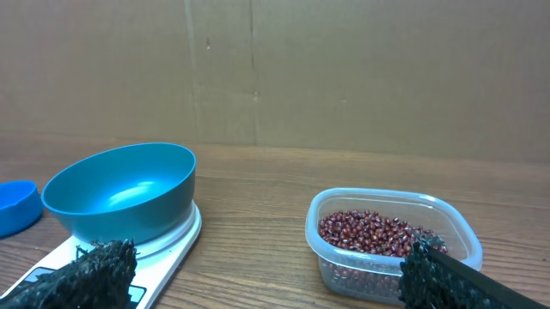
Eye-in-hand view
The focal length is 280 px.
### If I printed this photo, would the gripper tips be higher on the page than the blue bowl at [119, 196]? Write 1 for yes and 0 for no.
0

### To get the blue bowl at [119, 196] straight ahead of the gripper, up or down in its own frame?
down

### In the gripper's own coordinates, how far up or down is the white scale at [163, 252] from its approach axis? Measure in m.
0.166 down

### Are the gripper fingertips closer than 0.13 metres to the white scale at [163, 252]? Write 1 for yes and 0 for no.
0

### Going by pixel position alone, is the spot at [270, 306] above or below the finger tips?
below

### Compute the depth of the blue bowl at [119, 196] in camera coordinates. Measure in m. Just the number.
0.390

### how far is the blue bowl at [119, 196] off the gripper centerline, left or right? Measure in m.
0.218 left

